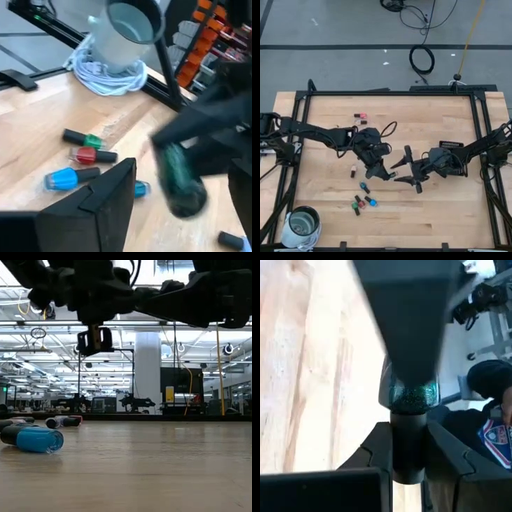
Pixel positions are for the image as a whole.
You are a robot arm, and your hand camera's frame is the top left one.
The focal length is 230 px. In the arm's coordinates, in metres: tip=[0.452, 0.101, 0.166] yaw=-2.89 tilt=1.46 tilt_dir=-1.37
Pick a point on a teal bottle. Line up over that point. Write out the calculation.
Teal bottle: pixel (178, 178)
Spot straight below the gripper: (180, 165)
Offset right in the picture: about -0.003 m
Offset up in the picture: about -0.013 m
Picture right, in the arm's axes = (cos(yaw), sin(yaw)) = (cos(-2.89), sin(-2.89)) = (-0.969, -0.249)
Picture up, in the arm's axes = (-sin(yaw), cos(yaw)) = (0.249, -0.969)
Move = offset right * picture right + offset up * picture up = -0.003 * (-0.969, -0.249) + (-0.013) * (0.249, -0.969) = (0.000, 0.013) m
Target = tip + move = (0.452, 0.101) + (0.000, 0.013) = (0.452, 0.114) m
Length of the move = sqrt(0.000^2 + 0.013^2) = 0.013 m
Lined up before the move (within 0.02 m)? 0.013 < 0.02, so yes
